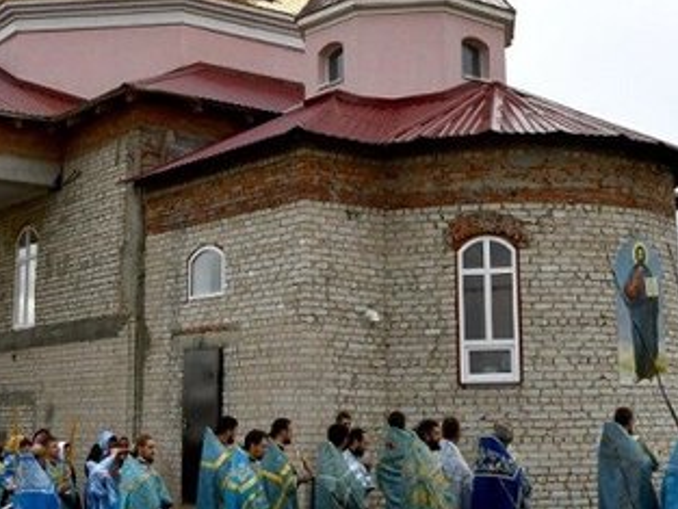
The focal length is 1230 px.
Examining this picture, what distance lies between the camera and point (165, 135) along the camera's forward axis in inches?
684

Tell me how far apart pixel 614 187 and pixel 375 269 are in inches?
118

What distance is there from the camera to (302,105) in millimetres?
17308

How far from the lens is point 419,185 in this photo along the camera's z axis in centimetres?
1480

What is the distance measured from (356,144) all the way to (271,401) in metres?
3.21

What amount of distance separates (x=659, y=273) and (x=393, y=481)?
5.66 meters

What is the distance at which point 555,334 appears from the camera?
14.0 metres

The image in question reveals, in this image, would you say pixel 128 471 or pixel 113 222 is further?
pixel 113 222

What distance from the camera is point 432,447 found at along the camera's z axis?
10404 mm

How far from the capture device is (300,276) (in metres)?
14.3

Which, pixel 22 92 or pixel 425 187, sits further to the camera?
pixel 22 92

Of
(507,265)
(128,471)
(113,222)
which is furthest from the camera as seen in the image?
(113,222)

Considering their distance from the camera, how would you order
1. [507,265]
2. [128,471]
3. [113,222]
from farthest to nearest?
[113,222] → [507,265] → [128,471]

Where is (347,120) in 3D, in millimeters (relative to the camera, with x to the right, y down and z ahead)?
(111, -1721, 15692)

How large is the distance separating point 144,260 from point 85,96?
4516mm

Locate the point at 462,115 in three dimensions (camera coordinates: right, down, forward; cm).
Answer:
(152, -171, 1509)

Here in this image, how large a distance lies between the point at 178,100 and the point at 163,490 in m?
7.85

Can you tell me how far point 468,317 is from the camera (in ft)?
47.0

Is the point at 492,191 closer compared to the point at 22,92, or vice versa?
the point at 492,191

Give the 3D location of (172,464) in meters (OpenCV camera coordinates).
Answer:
(-2.12, 2.67, 15.82)

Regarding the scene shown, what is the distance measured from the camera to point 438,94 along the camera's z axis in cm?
1675

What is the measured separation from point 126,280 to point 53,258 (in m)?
2.37

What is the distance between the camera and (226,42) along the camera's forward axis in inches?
814
